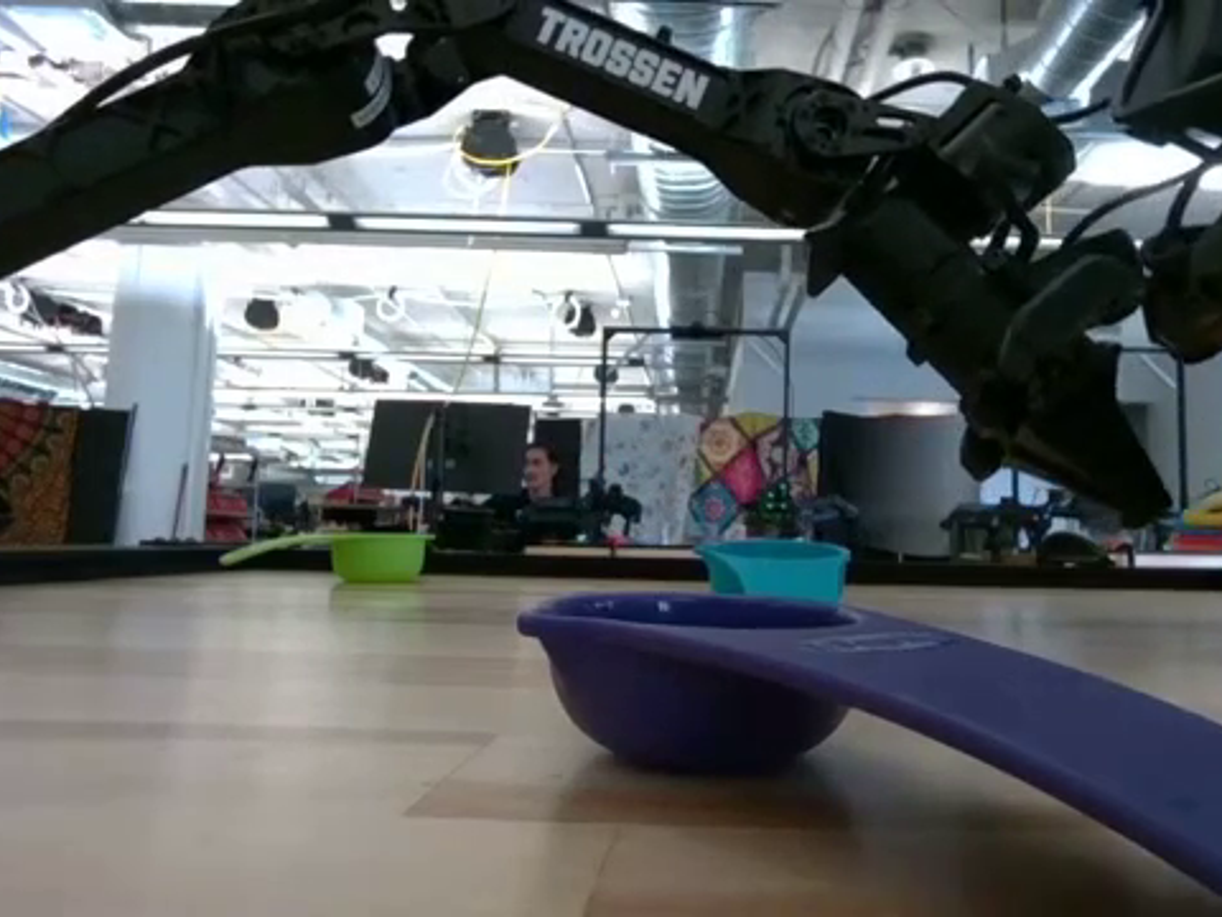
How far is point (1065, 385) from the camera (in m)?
0.375
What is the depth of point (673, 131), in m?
0.441
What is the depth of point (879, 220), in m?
0.425
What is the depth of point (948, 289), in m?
0.409
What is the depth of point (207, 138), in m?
0.393
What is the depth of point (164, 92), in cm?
38.8
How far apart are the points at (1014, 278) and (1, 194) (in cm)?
47.2
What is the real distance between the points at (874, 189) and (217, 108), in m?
0.336
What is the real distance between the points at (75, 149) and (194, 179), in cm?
4.8
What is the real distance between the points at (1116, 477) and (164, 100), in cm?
47.6
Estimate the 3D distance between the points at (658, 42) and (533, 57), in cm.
6.4
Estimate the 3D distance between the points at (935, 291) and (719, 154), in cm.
13.6
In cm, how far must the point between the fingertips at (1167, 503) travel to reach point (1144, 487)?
1.7
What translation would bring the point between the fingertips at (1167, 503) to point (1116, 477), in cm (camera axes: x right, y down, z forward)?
-2.7, -1.2, -0.6
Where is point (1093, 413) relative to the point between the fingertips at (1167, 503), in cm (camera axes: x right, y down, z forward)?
-3.4, -4.2, 0.1
